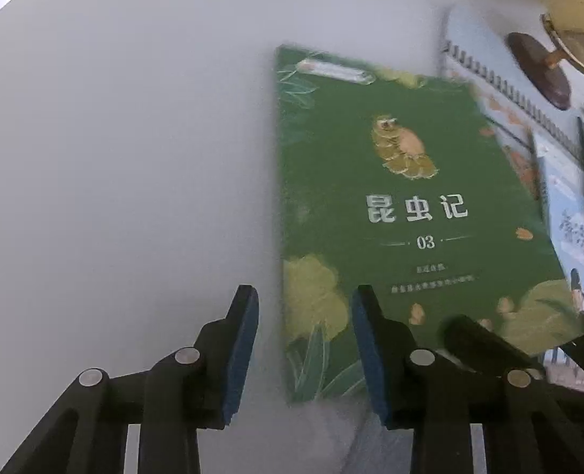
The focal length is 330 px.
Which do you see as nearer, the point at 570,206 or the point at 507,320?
the point at 507,320

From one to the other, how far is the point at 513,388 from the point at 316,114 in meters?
0.18

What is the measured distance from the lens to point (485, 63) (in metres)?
0.29

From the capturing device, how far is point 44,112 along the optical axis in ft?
0.53

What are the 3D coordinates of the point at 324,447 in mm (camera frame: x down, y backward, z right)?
(110, -146, 16)

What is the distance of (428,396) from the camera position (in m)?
0.06

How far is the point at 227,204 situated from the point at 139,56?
132 mm

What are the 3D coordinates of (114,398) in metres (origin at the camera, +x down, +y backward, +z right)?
(0.043, -0.070, -0.046)

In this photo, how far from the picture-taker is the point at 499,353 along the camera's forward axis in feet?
0.35

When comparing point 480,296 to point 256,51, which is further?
point 256,51

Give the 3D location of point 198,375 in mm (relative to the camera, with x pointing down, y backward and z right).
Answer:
(36, -77, -24)

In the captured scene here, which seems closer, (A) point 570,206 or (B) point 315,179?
(B) point 315,179

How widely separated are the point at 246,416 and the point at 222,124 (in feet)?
0.54

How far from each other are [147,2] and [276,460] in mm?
336

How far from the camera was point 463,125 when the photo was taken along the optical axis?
0.22 m

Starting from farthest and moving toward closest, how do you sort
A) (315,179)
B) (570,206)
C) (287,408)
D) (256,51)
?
(570,206) → (256,51) → (315,179) → (287,408)

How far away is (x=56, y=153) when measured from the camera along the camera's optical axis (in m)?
0.16

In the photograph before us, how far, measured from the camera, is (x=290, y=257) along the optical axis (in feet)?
0.55

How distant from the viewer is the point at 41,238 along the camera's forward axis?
0.14m

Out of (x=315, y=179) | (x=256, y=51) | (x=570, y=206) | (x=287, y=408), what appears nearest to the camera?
(x=287, y=408)

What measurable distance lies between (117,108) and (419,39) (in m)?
0.28

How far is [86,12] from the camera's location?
190 mm

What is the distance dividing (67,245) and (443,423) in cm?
17.9
